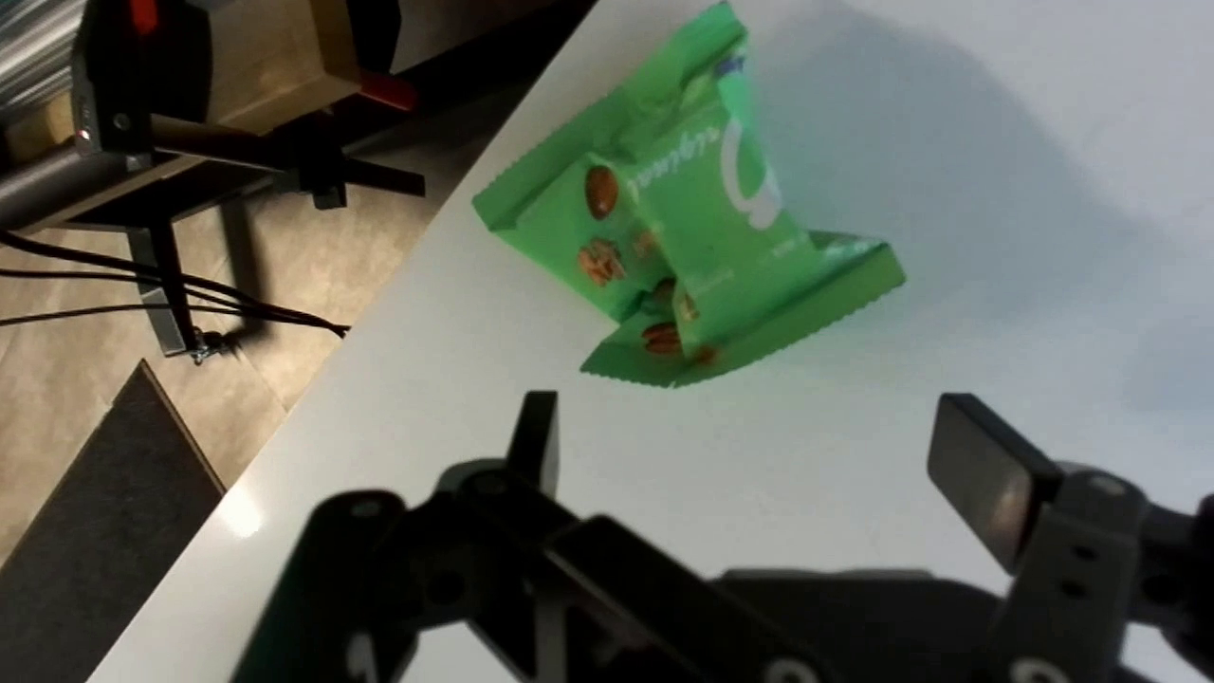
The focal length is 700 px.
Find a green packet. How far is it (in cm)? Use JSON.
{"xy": [638, 205], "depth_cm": 17.6}
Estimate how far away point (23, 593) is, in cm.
205.7
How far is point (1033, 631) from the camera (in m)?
0.075
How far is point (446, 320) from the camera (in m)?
0.249
